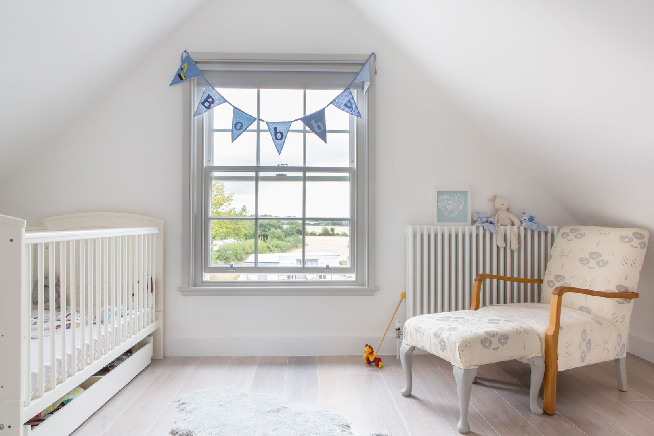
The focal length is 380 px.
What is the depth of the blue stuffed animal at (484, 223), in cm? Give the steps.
Endpoints: (472, 215), (496, 225)
Physical span ≈ 17.0 cm
Apparent span = sqrt((496 - 472)^2 + (225 - 215)^2) = 26 px
Depth = focal length * physical span / apparent span = 380 * 17.0 / 26 = 248.5 cm
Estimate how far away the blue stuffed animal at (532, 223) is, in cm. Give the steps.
Endpoints: (520, 219), (548, 229)
Physical span ≈ 19.6 cm
Apparent span = sqrt((548 - 520)^2 + (229 - 219)^2) = 30 px
Depth = focal length * physical span / apparent span = 380 * 19.6 / 30 = 248.3 cm
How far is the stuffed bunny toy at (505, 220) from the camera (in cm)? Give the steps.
Endpoints: (502, 195), (512, 249)
Physical span ≈ 37.0 cm
Apparent span = sqrt((512 - 502)^2 + (249 - 195)^2) = 55 px
Depth = focal length * physical span / apparent span = 380 * 37.0 / 55 = 255.6 cm
